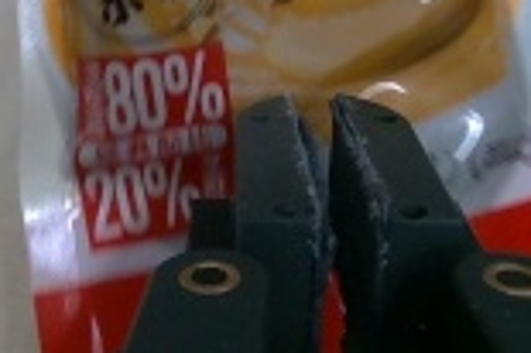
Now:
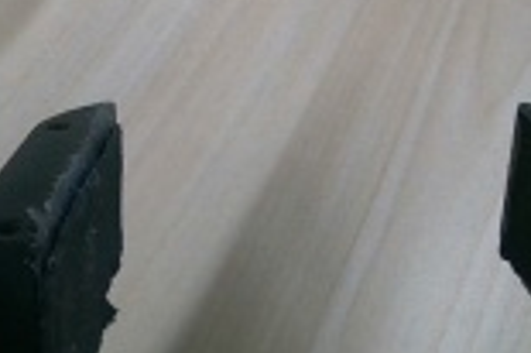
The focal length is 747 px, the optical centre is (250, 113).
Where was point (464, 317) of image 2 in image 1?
out of view
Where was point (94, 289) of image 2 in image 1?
on the gripper
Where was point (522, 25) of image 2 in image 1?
out of view
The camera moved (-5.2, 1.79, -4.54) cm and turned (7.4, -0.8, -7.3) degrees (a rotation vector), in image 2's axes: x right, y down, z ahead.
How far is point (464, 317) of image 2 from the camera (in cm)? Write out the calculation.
Same point in image 1: out of view, so can't triangulate
Depth by eye ≈ 15.1 cm
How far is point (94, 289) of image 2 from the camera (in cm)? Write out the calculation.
Same point in image 1: it moves with the camera, so can't triangulate
Depth by eye ≈ 8.7 cm
